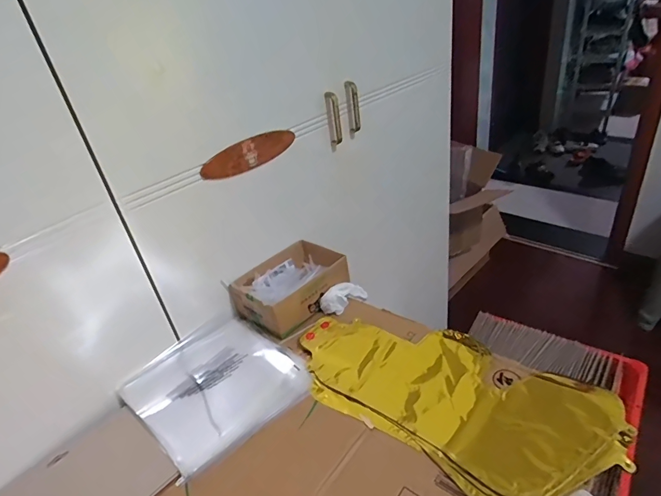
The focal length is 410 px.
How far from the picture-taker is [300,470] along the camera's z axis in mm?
505

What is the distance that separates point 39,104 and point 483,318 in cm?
98.2

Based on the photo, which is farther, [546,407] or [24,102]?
[24,102]

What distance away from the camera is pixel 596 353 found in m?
0.930

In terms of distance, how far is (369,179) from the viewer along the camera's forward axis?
128.6 centimetres

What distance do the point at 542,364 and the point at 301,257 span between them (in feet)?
2.118

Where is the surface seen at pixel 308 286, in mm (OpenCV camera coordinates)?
(-37, 70, 745)

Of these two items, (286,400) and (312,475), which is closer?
(312,475)

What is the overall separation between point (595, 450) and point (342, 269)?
0.457 meters

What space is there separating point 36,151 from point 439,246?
115.9cm

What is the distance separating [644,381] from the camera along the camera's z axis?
2.797 ft

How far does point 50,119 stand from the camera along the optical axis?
636mm

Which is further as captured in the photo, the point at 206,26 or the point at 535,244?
the point at 535,244

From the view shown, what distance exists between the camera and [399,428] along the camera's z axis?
53.6cm

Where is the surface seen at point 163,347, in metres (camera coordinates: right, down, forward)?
(-0.274, 0.165, 0.698)

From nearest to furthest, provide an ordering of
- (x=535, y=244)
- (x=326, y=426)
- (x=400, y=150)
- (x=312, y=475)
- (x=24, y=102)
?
1. (x=312, y=475)
2. (x=326, y=426)
3. (x=24, y=102)
4. (x=400, y=150)
5. (x=535, y=244)

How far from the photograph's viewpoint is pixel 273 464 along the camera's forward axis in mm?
511

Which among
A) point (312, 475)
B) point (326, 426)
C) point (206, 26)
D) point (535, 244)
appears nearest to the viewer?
point (312, 475)

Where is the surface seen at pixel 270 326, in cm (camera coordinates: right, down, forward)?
(-10.1, 13.5, 71.5)

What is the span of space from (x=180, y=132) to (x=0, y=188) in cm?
38.9

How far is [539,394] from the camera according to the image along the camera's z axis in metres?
0.552

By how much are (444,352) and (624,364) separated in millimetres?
574

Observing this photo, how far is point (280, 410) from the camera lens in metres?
0.573
